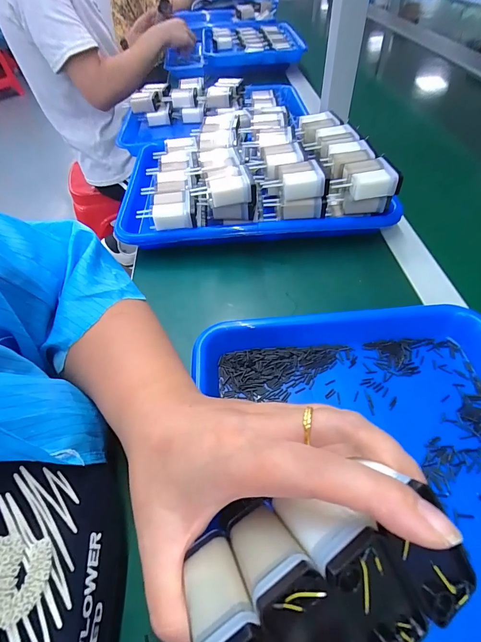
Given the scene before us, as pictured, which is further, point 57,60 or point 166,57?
point 166,57

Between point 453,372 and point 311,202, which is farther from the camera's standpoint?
point 311,202

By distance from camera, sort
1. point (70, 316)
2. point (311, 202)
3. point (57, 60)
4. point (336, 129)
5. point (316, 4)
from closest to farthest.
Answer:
point (70, 316) → point (311, 202) → point (336, 129) → point (57, 60) → point (316, 4)

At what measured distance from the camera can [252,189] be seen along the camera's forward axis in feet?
1.131

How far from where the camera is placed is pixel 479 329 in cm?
27.2

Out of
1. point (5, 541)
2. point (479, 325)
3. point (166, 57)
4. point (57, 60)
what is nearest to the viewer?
point (5, 541)

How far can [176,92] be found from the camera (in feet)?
2.060

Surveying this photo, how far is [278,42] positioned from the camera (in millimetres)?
898

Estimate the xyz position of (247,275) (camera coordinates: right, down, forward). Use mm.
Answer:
(8, -51, 369)

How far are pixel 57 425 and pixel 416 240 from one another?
396 millimetres

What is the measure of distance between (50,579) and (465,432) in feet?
0.877

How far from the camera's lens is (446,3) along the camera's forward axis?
5.413 ft

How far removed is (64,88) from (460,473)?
1.064 m

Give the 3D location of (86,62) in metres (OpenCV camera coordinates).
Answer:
(-0.353, -0.591, 0.756)

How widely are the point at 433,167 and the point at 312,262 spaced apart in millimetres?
1793

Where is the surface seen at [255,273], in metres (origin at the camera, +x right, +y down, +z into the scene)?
(0.016, -0.053, 0.369)

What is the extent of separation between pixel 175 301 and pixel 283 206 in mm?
157

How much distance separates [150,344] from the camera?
221 millimetres

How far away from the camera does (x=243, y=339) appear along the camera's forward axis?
0.953ft

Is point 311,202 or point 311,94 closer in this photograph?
point 311,202

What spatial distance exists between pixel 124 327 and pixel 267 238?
8.37 inches

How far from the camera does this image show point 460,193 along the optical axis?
1790mm

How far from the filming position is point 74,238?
0.269 metres
